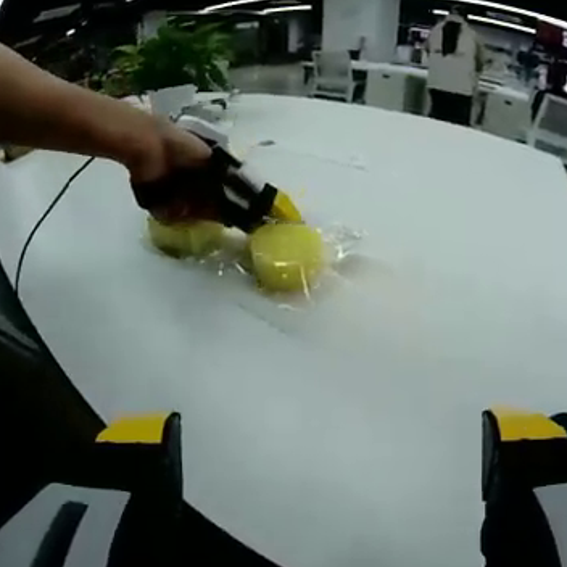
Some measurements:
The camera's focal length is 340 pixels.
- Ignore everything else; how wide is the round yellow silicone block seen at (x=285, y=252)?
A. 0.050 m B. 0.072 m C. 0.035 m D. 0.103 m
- B.
